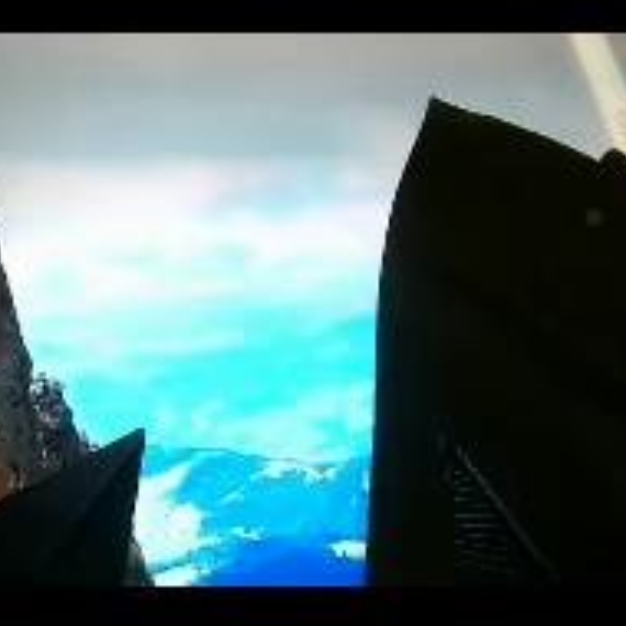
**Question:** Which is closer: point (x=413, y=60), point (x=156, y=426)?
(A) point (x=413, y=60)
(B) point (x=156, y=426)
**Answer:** B

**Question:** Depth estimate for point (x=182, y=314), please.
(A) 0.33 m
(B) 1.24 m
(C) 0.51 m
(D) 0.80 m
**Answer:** C

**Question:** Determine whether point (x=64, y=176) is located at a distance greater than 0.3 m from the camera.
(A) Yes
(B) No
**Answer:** A

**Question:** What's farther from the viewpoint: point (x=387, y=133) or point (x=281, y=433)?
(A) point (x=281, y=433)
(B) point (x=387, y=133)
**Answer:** B

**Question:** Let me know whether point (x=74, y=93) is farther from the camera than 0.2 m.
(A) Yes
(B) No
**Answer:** A

